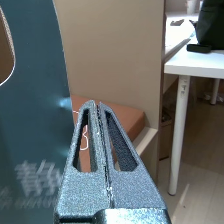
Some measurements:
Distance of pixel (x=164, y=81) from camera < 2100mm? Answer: Yes.
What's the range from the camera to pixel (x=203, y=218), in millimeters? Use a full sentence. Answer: From the lens, pixel (x=203, y=218) is about 1062mm away.
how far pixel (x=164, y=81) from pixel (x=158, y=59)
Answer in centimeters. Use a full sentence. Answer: Taking depth into account, pixel (x=164, y=81) and pixel (x=158, y=59) are 11.1cm apart.
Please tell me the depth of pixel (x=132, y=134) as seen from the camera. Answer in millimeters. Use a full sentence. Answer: Along the camera's viewing axis, pixel (x=132, y=134) is 878mm out.
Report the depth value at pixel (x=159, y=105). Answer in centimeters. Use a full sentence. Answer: Pixel (x=159, y=105) is at a depth of 91.2cm.
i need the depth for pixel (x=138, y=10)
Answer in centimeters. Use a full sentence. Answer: From where the picture was taken, pixel (x=138, y=10) is about 74.9cm away.
